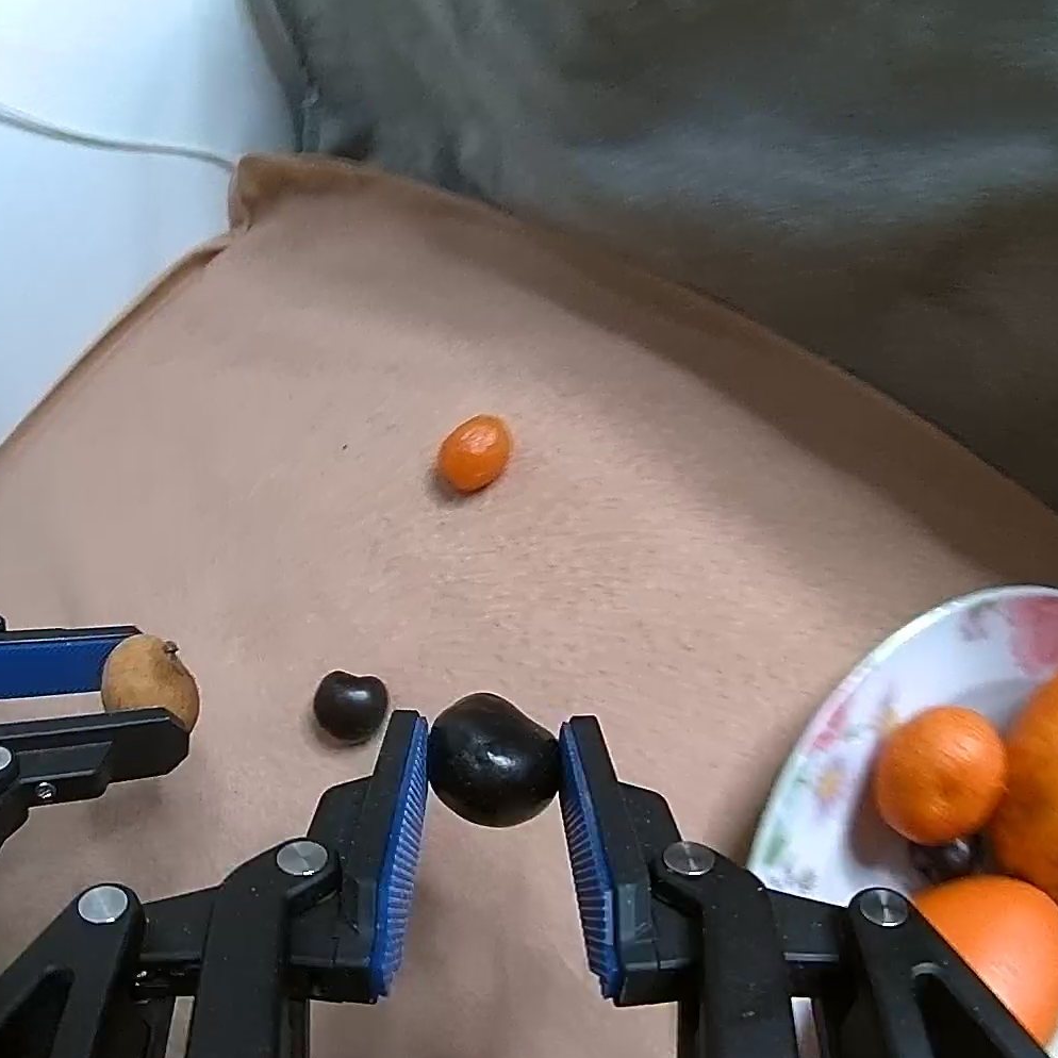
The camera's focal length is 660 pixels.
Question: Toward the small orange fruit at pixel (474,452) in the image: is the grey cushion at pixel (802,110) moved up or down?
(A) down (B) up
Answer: (A)

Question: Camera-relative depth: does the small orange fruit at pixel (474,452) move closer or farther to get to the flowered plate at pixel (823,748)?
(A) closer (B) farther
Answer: (A)

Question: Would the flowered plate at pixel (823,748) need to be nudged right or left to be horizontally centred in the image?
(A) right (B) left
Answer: (B)

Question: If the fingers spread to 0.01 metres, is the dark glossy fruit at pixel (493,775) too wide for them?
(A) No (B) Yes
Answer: (B)

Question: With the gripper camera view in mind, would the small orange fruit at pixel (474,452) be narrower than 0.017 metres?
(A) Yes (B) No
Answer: (B)

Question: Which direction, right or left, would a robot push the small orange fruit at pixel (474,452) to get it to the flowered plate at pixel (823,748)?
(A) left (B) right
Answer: (B)

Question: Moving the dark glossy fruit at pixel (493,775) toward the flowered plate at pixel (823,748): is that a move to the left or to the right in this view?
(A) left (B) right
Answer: (B)

